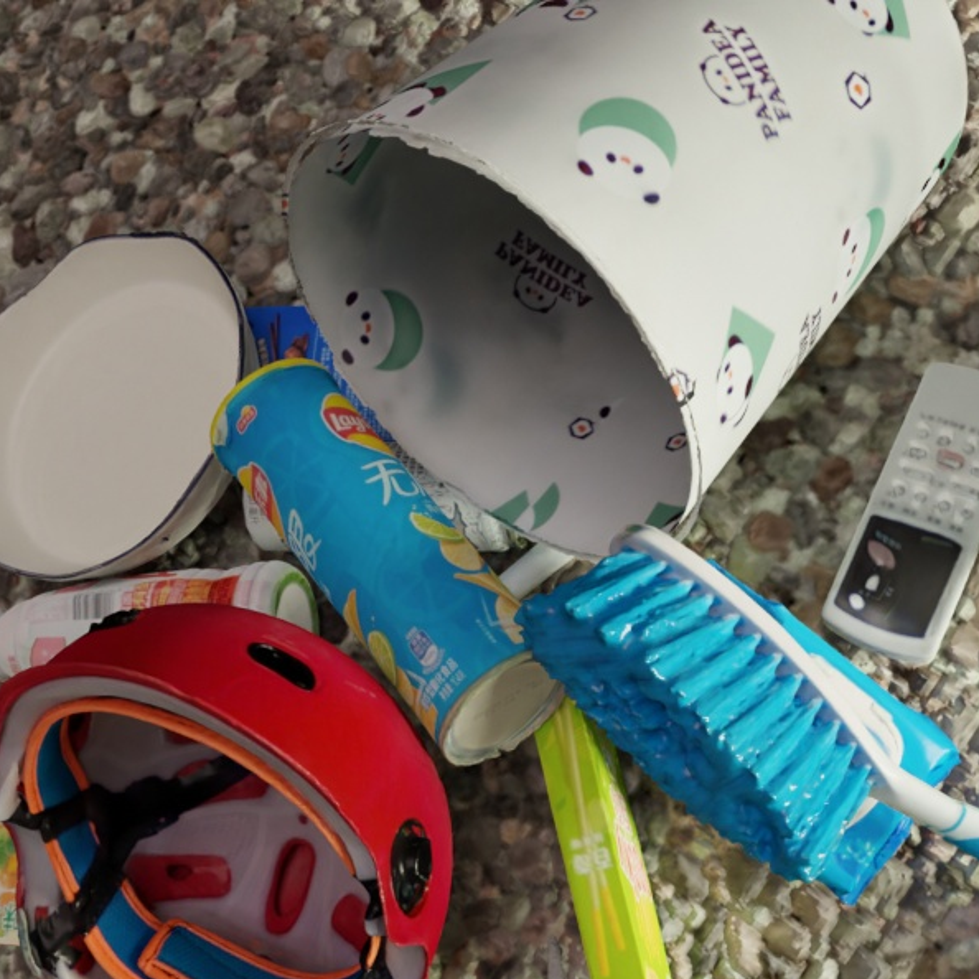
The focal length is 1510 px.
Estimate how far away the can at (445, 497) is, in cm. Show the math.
Edges: (252, 542), (525, 542)
True size across the view ≈ 14.3 cm
Apparent size = 525 − 252 = 273 px
Distance = focal length × true size ÷ apparent size = 1510 × 14.3 ÷ 273 = 79.1 cm
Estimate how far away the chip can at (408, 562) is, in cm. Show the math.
Edges: (250, 375), (526, 738)
True size across the view ≈ 21.2 cm
Apparent size = √((526 − 250)² + (738 − 375)²) = 456 px
Distance = focal length × true size ÷ apparent size = 1510 × 21.2 ÷ 456 = 70.2 cm
